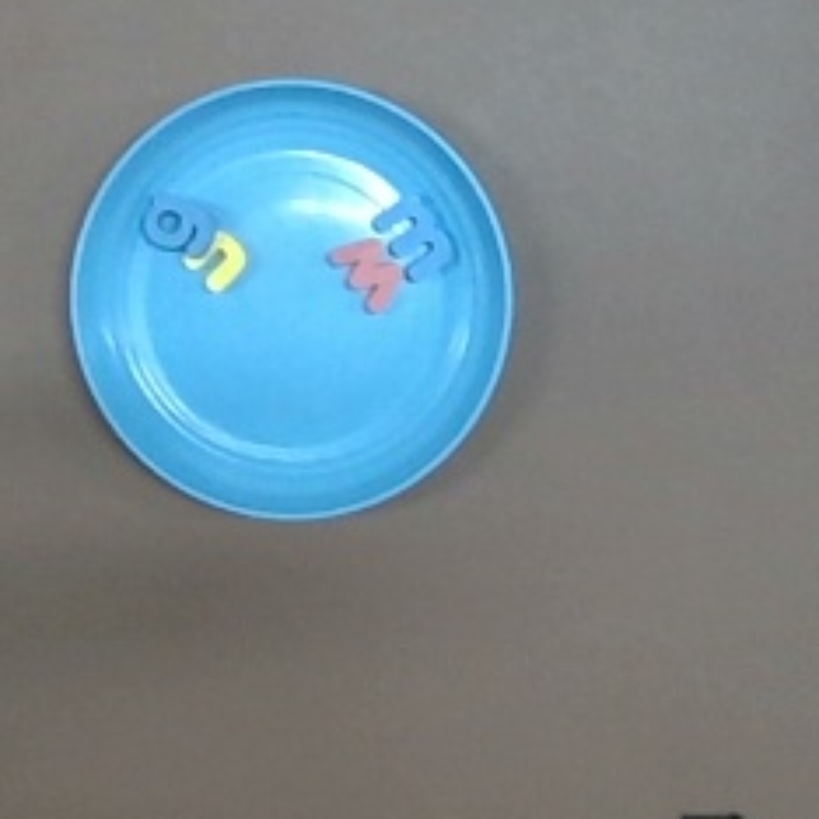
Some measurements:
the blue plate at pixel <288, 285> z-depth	62.3 centimeters
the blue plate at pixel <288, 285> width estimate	19.7 centimeters
